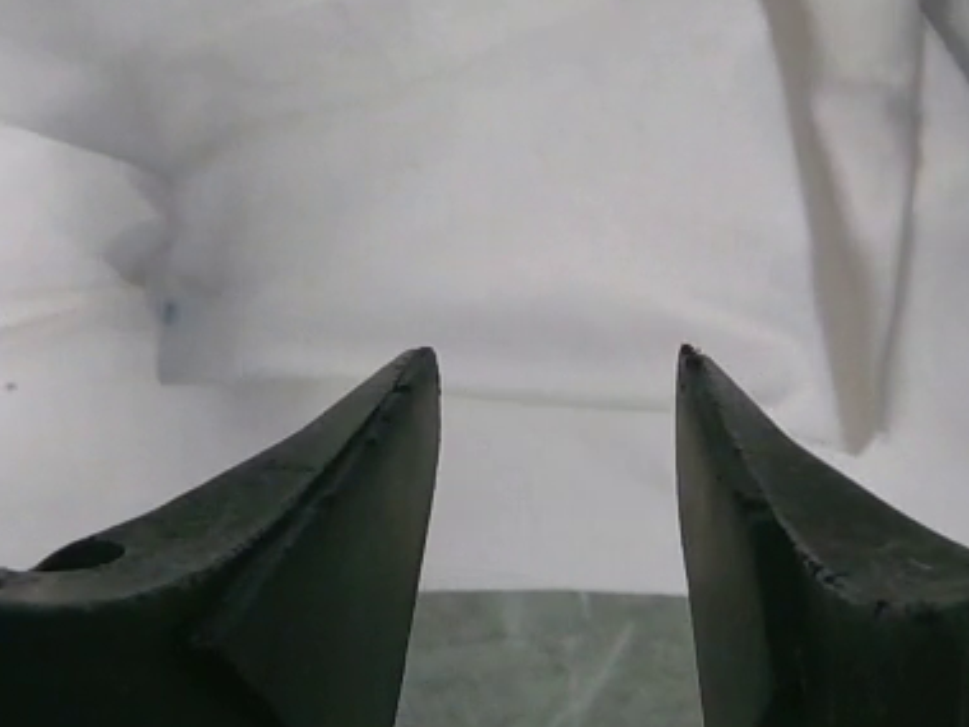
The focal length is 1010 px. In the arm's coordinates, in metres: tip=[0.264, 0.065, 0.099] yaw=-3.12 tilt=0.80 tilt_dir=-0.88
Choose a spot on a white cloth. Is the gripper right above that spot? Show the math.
White cloth: at (549, 65)
Where the gripper would land: (789, 237)
Gap right in the image: about -0.063 m
Gap up in the image: about 0.035 m
Image right, in the arm's axes = (cos(yaw), sin(yaw)) = (cos(-3.12), sin(-3.12)) = (-1.000, -0.022)
Image up, in the arm's axes = (-sin(yaw), cos(yaw)) = (0.022, -1.000)
Move = gap right * image right + gap up * image up = -0.063 * (-1.000, -0.022) + 0.035 * (0.022, -1.000) = (0.064, -0.034) m
New position = tip + move = (0.264, 0.065) + (0.064, -0.034) = (0.328, 0.031) m
Distance to move = sqrt(0.064^2 + (-0.034)^2) = 0.072 m
Lined up (within 0.02 m)? 0.072 >= 0.02, so no
